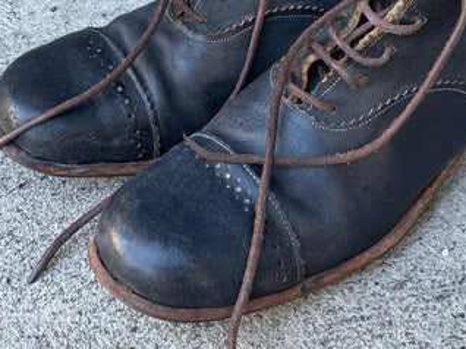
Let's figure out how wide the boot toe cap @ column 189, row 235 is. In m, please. 0.086 metres or so.
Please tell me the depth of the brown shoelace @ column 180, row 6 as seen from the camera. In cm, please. The camera is 61.5 centimetres from the brown shoelace @ column 180, row 6.
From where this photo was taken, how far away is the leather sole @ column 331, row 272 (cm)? Close to 56.0 centimetres.
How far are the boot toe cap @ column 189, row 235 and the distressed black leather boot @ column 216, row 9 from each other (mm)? About 127 millimetres.
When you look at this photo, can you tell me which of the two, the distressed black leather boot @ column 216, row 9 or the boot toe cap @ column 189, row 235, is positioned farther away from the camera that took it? I'd go with the distressed black leather boot.
